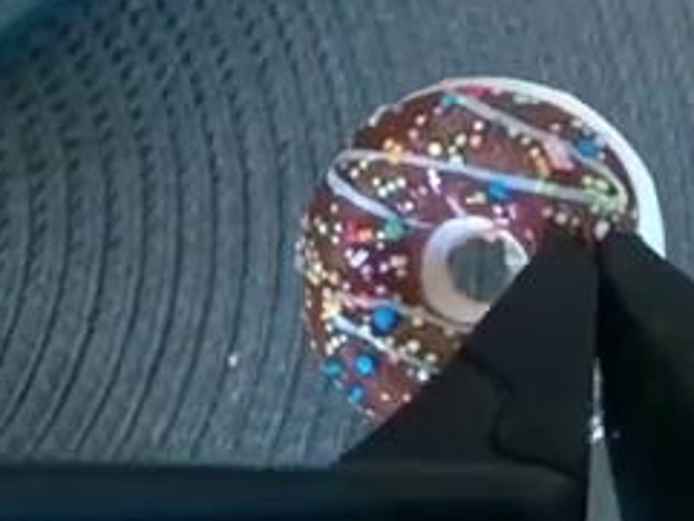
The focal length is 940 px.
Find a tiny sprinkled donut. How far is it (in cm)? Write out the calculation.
Position in the image: (479, 165)
Opposite edges: (307, 308), (608, 128)
Span in the image = √((608 - 307)² + (308 - 128)²) = 351 px
Actual span ≈ 4.7 cm
Depth = focal length · actual span / span in the image = 940 · 4.7 / 351 = 12.6 cm
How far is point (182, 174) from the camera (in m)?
0.153
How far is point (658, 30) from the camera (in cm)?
16.7
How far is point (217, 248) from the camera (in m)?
0.151
